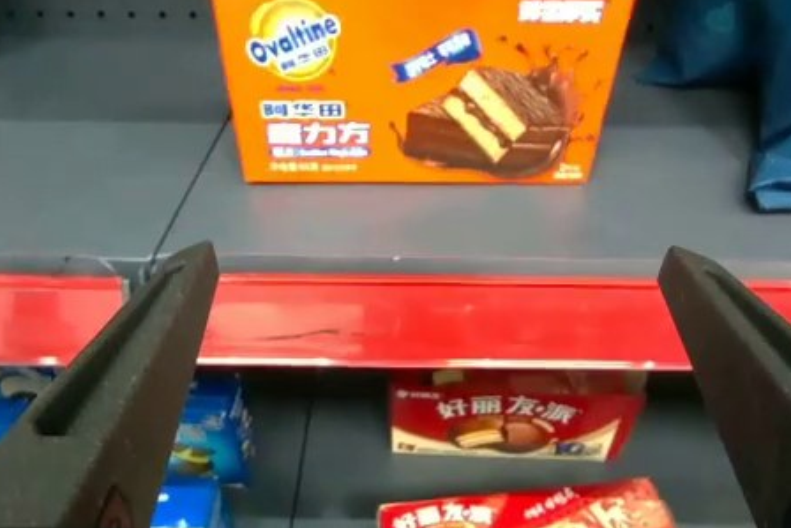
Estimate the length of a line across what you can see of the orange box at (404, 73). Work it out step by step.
True size ~ 18.1 cm
Endpoints: (226, 73), (615, 73)
Size in pixels = 615 - 226 = 389 px
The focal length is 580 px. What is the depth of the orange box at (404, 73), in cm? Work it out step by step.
Depth = focal length * true size / size in pixels = 580 * 18.1 / 389 = 27.0 cm
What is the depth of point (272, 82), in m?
0.263
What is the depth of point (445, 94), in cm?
27.6
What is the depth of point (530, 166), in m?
0.306
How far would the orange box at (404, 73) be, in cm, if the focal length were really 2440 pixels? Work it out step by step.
Depth = focal length * true size / size in pixels = 2440 * 18.1 / 389 = 113.5 cm
